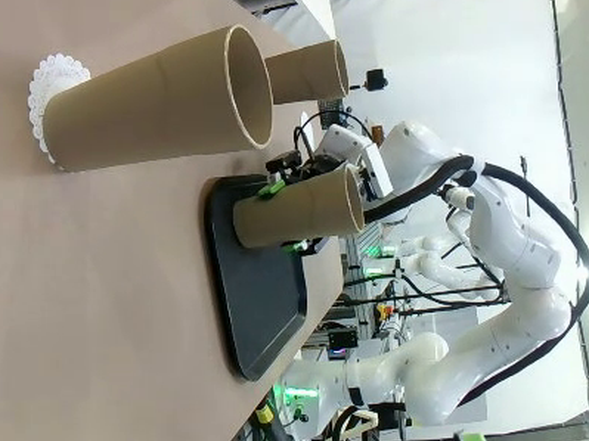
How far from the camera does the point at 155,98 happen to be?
33.0 centimetres

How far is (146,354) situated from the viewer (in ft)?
1.549

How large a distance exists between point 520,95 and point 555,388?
2339 millimetres

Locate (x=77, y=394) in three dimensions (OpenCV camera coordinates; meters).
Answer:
(-0.165, 0.128, 0.366)

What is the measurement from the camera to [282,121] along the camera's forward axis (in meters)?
1.087

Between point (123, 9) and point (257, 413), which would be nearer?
point (123, 9)

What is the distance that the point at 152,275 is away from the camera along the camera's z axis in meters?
0.508

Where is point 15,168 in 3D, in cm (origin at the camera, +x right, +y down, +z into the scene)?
(-19.3, -3.9, 33.7)

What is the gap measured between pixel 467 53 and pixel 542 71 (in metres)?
0.604

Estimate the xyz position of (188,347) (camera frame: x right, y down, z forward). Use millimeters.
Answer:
(-115, 134, 554)

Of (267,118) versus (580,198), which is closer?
(267,118)

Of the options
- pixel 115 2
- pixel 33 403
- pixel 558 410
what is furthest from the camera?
pixel 558 410

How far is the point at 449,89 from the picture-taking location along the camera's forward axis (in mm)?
3859

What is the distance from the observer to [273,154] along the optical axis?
993 millimetres

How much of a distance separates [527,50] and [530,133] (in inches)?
25.35

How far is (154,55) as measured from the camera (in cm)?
34.2

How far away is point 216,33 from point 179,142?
0.076 m

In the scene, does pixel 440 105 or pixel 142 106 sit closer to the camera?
pixel 142 106

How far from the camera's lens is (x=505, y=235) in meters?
0.759

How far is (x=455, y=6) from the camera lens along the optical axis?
3.749m

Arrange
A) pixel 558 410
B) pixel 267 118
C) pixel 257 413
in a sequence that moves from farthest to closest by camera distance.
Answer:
pixel 558 410 → pixel 257 413 → pixel 267 118

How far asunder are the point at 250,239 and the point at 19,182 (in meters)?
0.378

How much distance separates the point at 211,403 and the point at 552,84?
3.957 metres
